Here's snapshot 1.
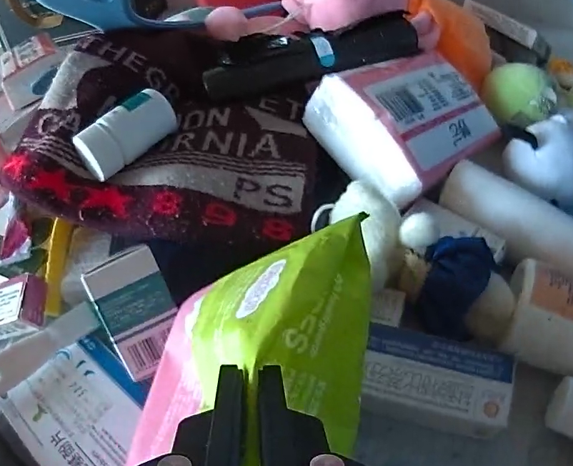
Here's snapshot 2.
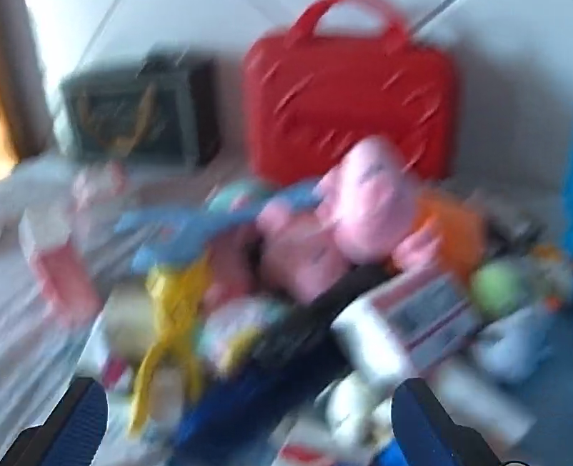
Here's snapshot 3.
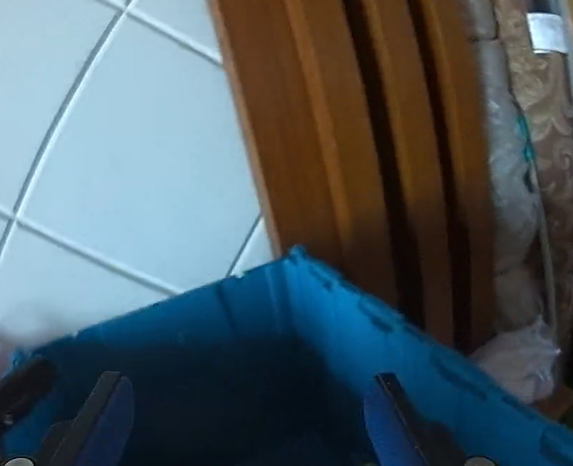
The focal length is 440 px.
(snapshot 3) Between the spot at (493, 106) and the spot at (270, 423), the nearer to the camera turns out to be the spot at (270, 423).
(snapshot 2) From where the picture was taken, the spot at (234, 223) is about 45.5 centimetres away.
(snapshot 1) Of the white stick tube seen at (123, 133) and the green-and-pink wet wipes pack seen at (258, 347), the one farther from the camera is the white stick tube.
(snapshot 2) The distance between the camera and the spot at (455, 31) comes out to 61.2 centimetres.
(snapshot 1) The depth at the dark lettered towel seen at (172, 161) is 24.9 centimetres.
